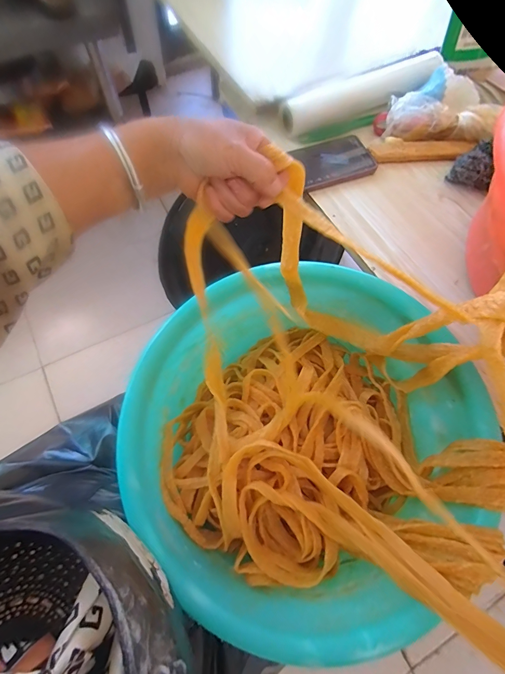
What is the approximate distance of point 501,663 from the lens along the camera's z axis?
0.941ft

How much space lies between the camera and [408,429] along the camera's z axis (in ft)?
1.60

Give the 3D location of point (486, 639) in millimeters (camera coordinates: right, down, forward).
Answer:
(201, 260, 292)

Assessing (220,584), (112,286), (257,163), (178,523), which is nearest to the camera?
(257,163)

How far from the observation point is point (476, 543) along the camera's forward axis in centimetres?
34.2

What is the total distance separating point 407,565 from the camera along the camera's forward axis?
1.134ft

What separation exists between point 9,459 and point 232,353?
0.35 m

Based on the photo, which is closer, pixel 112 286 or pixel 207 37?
pixel 207 37

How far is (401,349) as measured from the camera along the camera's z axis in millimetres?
445

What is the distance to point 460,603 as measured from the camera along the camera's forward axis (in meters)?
0.31

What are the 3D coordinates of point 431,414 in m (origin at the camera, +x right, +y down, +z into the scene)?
(0.239, 0.103, 0.454)

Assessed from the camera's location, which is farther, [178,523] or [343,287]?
[343,287]

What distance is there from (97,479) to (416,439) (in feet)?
1.43

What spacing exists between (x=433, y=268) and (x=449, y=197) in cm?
14.1

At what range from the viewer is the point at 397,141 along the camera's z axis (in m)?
0.55

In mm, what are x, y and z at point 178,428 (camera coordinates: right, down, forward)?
(-104, 130, 479)

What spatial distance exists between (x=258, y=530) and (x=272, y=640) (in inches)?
4.15

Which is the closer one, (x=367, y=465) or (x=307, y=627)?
(x=307, y=627)

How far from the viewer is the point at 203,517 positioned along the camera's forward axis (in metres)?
0.41

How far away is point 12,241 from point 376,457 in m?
0.47

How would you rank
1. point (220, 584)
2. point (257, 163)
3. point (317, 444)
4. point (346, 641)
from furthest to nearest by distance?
point (317, 444) → point (220, 584) → point (346, 641) → point (257, 163)

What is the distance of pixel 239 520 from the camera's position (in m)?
0.39

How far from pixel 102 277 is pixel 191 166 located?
42.36 inches
